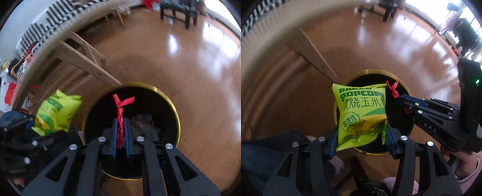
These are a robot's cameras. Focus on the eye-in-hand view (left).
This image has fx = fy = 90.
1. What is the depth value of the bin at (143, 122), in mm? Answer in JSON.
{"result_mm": 343}
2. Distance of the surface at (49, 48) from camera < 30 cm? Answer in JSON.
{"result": true}
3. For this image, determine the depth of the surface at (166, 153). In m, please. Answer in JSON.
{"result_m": 0.062}
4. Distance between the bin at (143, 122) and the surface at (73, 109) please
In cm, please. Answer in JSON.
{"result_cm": 28.2}
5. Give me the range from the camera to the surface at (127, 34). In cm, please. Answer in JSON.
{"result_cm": 80.3}
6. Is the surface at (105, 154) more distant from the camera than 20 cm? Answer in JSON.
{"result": false}
